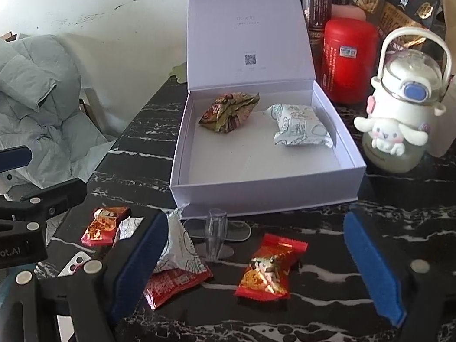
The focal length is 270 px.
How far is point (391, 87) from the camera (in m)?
0.29
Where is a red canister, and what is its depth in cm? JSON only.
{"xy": [350, 41], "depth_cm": 41.6}
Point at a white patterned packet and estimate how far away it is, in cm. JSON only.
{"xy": [300, 125], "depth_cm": 36.7}
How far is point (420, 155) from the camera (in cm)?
32.2
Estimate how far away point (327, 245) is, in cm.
27.4
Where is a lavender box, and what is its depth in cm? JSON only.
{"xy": [247, 26], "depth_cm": 46.6}
